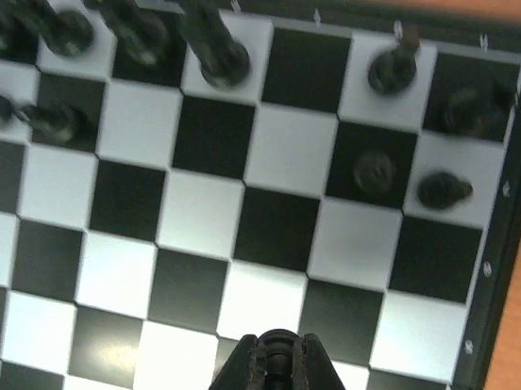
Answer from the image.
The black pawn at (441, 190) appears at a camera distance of 132 mm.
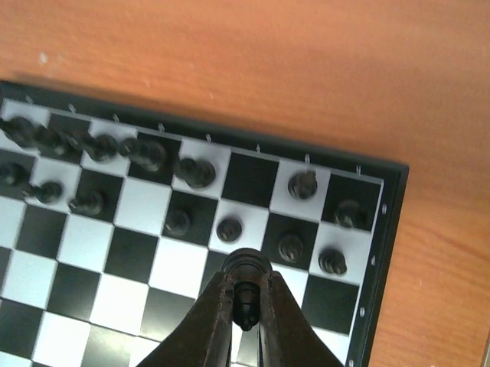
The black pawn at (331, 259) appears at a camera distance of 176 mm.
